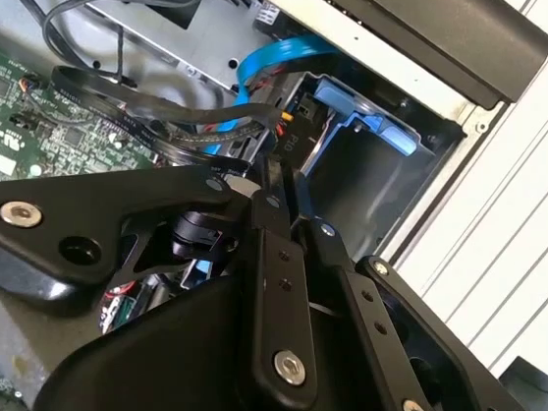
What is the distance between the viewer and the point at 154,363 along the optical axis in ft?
0.207

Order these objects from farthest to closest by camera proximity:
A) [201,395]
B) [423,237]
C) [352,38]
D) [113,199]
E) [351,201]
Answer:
[423,237], [351,201], [352,38], [113,199], [201,395]

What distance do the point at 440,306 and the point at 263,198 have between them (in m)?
0.316

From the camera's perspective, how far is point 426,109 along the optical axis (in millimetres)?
161

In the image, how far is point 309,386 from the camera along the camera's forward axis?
0.214 feet

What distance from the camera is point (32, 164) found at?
0.952ft

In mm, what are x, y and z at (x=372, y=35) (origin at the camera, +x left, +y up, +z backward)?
(-36, 62, -140)

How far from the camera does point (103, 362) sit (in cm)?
5.9

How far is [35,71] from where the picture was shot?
27.6 centimetres

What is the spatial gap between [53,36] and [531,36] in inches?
11.46

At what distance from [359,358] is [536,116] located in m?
0.332

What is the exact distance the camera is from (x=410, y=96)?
150mm

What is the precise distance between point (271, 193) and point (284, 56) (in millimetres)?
54

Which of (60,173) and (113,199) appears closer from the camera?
(113,199)

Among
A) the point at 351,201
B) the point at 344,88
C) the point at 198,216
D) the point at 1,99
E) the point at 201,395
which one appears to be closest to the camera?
the point at 201,395

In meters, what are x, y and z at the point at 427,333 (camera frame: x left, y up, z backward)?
(-0.038, -0.032, -0.099)

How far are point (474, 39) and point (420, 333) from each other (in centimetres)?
11.0

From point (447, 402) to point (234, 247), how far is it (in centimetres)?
6.6

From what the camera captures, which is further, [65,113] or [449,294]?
[449,294]

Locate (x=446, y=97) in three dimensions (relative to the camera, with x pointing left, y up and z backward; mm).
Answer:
(-66, 41, -150)

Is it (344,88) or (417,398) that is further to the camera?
(344,88)

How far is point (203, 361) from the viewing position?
0.068 m

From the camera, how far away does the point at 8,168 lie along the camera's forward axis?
290 mm
